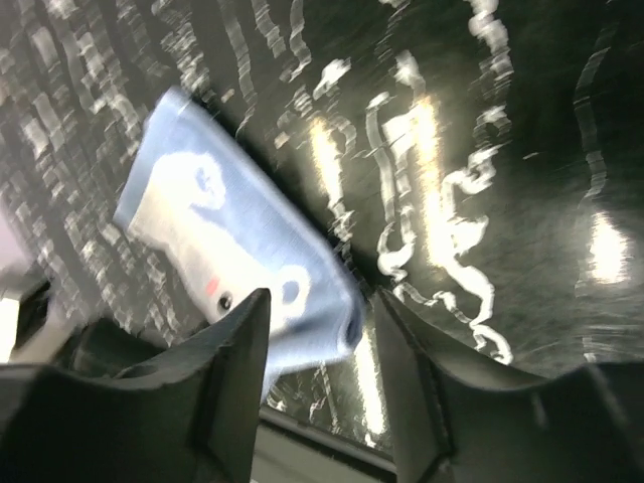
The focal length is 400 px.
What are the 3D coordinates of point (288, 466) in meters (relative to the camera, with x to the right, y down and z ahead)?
(-0.042, 0.243, 0.431)

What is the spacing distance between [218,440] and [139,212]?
0.327 m

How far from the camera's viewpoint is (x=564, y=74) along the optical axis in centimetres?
15.2

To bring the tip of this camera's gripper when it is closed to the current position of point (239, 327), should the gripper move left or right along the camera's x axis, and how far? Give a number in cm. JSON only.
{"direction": "left", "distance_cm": 2.1}

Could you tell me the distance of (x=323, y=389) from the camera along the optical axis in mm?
335

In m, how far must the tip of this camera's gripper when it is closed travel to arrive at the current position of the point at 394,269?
0.099

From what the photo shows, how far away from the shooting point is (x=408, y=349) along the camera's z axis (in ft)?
0.289

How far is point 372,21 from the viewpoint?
184 mm

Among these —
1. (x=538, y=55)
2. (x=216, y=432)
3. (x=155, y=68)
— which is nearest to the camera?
(x=216, y=432)

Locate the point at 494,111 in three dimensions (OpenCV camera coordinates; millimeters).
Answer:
(74, -59, 171)

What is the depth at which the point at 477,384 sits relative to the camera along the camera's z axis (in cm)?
6.0

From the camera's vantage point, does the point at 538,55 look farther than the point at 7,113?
No

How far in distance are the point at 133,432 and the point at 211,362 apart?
0.101 feet

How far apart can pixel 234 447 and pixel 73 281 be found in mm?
598

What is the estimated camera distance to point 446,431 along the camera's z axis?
60 millimetres

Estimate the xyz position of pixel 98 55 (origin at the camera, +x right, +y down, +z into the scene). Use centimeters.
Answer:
(-18.2, -15.2, 31.2)

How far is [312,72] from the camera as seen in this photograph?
0.213 metres

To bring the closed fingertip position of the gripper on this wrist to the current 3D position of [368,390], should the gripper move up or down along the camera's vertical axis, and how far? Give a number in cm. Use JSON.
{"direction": "down", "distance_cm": 9.2}

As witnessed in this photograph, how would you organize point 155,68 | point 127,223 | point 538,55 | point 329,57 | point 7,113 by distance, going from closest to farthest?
point 538,55, point 329,57, point 155,68, point 127,223, point 7,113

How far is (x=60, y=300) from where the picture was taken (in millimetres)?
648

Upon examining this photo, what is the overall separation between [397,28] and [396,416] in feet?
0.538

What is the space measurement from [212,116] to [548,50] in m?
0.202

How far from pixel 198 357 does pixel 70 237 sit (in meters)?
0.523

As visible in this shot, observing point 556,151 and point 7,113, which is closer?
point 556,151

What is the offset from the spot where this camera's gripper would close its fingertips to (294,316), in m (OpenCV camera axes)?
(-0.021, 0.031, 0.132)

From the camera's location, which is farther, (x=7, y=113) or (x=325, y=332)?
(x=7, y=113)

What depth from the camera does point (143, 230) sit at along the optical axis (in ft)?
1.221
